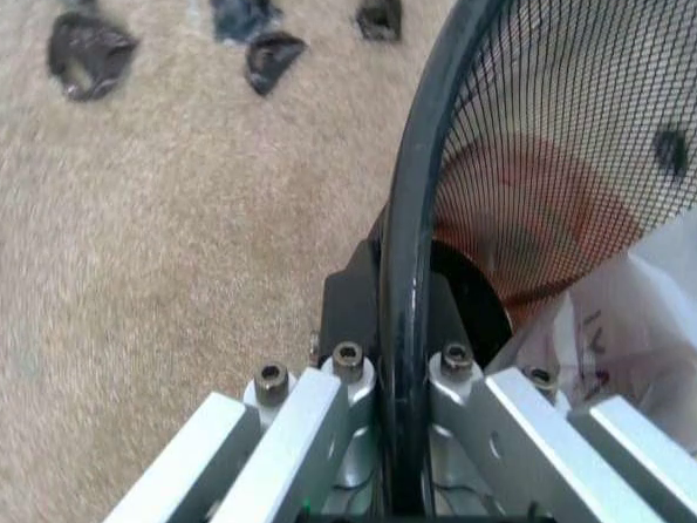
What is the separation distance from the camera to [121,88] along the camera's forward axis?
36.1 cm

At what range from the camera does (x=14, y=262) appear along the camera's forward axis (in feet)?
1.06

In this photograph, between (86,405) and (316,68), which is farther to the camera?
(316,68)

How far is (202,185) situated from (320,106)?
0.14m

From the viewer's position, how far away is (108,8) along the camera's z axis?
0.36 m

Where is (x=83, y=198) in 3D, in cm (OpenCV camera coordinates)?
(-24.2, -4.3, 34.4)

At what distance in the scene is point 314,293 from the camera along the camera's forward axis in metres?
0.40

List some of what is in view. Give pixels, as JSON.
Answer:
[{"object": "bin", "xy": [409, 231]}]

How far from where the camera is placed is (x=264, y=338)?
15.01 inches

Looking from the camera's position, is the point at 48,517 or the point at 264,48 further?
the point at 264,48

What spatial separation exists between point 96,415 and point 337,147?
11.97 inches

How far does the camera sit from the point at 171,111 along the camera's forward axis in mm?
374

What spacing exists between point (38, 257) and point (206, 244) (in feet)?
0.46

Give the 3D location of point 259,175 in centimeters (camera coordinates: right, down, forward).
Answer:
(-9.3, -6.7, 39.6)

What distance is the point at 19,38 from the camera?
338mm

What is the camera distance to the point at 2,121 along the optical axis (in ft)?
1.08

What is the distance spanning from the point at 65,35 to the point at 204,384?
0.903ft

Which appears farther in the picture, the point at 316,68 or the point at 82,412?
the point at 316,68
